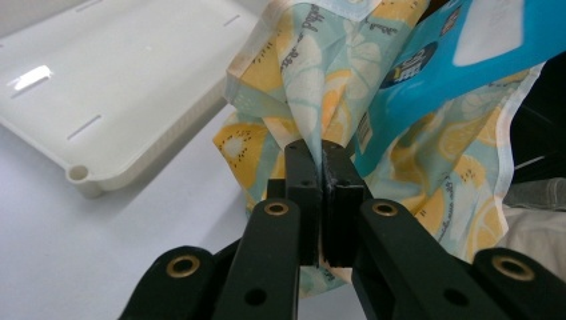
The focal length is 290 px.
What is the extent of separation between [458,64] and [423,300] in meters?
0.096

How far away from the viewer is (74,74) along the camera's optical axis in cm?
28.8

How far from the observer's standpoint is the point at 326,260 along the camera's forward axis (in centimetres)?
9.1

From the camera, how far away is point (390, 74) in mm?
145

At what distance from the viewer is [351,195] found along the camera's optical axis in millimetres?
80

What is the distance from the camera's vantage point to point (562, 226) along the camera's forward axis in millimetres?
331

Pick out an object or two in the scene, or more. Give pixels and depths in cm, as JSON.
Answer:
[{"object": "fabric", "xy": [307, 87], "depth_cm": 10.2}, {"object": "shallow white tray", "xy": [135, 80], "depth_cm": 30.6}, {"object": "blue snack packet", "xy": [433, 74], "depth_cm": 11.4}]

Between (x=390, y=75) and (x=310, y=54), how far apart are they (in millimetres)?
59

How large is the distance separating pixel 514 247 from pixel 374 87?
0.310 meters

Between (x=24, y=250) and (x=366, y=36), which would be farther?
(x=24, y=250)

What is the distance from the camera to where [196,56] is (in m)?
0.345

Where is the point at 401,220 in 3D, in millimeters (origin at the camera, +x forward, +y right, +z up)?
(69, 28, -14)

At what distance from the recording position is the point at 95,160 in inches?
10.13

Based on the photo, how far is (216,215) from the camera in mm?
271

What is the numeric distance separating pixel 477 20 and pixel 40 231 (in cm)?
30.8

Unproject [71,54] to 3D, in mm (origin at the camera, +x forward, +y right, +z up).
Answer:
(297, -219, 110)

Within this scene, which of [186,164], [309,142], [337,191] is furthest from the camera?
[186,164]

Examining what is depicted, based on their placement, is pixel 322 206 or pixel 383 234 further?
pixel 322 206
